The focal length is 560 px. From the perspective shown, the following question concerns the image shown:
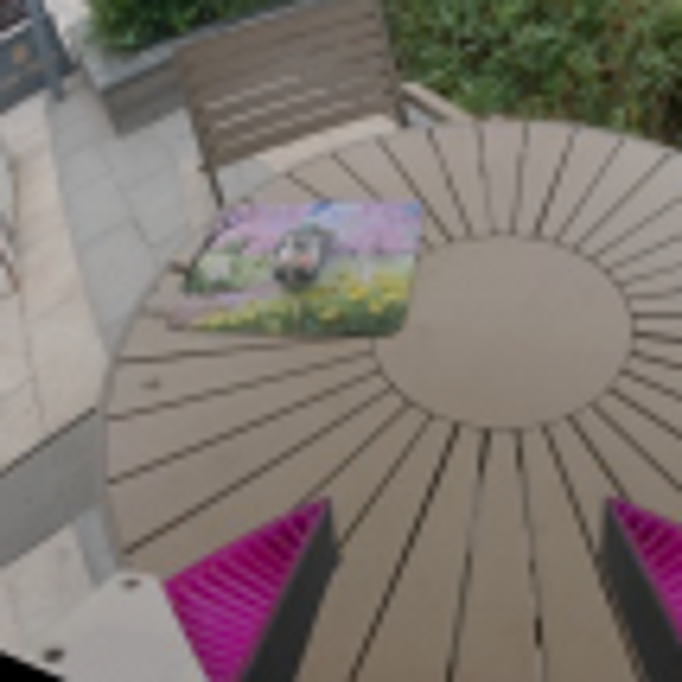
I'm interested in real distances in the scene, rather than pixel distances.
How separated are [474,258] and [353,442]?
253mm

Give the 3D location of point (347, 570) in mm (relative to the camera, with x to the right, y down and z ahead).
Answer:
(-2, 171, 394)

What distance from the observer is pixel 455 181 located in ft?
2.27

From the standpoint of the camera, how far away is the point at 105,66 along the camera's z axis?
3009 mm

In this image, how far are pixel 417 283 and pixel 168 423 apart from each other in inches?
11.46

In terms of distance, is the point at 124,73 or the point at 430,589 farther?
the point at 124,73

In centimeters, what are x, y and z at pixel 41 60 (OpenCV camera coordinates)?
(-272.7, -221.9, 376.5)

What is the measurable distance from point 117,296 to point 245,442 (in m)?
1.68

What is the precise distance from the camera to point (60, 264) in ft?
7.23

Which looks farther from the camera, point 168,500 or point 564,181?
point 564,181

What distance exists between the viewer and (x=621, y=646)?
0.31 meters

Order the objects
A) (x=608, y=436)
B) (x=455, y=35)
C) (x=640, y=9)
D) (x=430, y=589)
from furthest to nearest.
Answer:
(x=455, y=35) > (x=640, y=9) > (x=608, y=436) > (x=430, y=589)

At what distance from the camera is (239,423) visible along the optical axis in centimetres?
50.2

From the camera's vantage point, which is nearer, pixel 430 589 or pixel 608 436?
pixel 430 589

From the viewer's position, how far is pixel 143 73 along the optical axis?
9.351ft

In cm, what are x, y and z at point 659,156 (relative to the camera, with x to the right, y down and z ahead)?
(44.2, -26.3, 66.5)

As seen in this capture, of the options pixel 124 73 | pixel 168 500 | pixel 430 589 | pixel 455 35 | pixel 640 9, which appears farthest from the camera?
pixel 124 73

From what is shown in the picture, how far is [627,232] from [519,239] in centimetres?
13.0

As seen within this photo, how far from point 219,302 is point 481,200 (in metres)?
0.34

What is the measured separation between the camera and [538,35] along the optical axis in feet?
6.81

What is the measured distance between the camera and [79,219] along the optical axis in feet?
7.96

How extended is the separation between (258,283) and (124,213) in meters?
2.02

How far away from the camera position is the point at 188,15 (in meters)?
2.98
